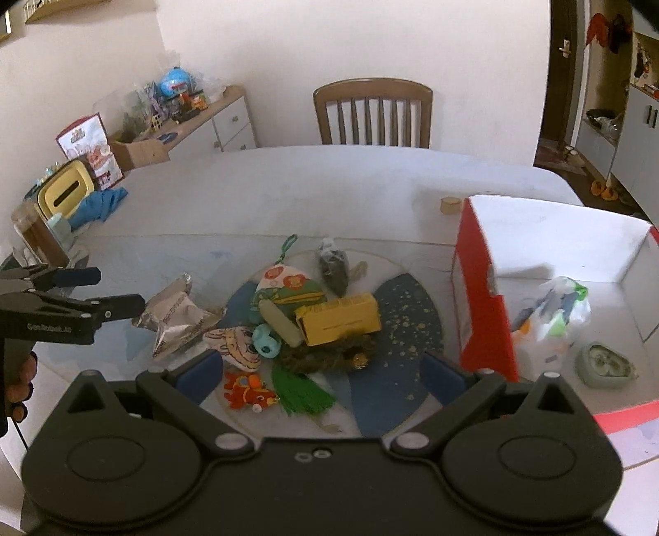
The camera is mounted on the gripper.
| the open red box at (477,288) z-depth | 9.0in. |
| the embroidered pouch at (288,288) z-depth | 12.1in. |
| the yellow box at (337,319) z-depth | 11.0in. |
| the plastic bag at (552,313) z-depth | 8.6in. |
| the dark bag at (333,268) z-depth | 12.9in. |
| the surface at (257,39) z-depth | 36.8in. |
